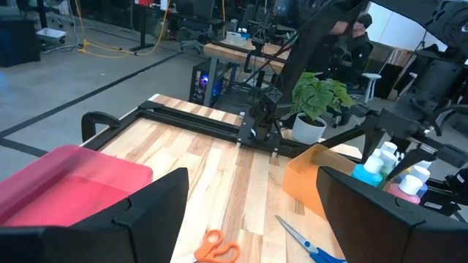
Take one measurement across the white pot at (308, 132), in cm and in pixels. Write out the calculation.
Actual size ≈ 8.8 cm
Edges: (294, 125), (322, 133)
Apparent size = √((322 - 294)² + (133 - 125)²) = 29 px
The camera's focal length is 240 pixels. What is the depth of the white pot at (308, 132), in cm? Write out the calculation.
Depth = focal length · actual size / apparent size = 240 · 8.8 / 29 = 72.8 cm
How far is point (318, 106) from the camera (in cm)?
64.5
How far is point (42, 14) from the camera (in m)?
3.50
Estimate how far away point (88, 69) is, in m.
3.07
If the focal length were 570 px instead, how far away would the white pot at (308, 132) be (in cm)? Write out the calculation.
Depth = focal length · actual size / apparent size = 570 · 8.8 / 29 = 173.0 cm
